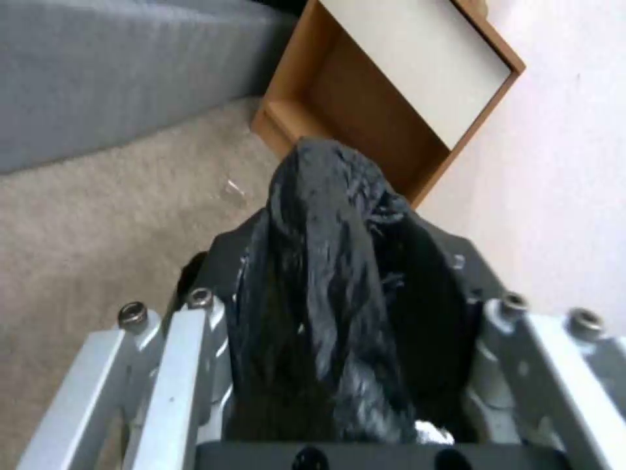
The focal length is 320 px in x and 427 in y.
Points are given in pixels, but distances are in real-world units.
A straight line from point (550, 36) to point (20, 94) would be 1.067 metres long.
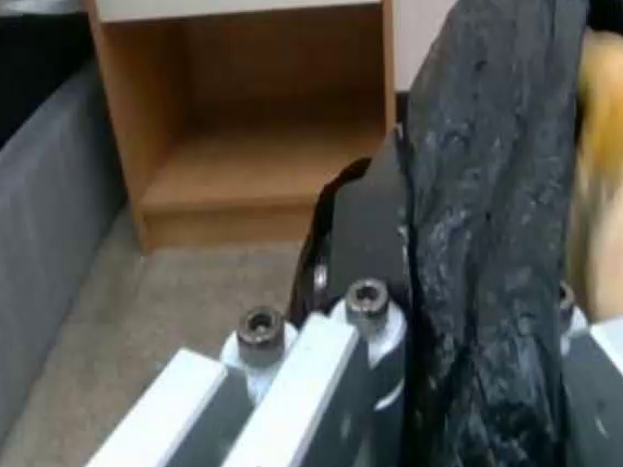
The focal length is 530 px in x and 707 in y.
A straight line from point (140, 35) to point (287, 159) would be 0.266 metres long.
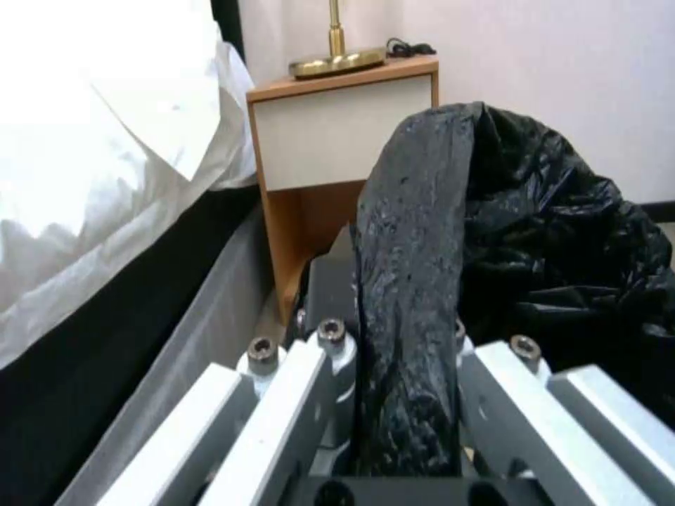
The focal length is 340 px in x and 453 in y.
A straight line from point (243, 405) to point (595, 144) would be 1.198 metres long.
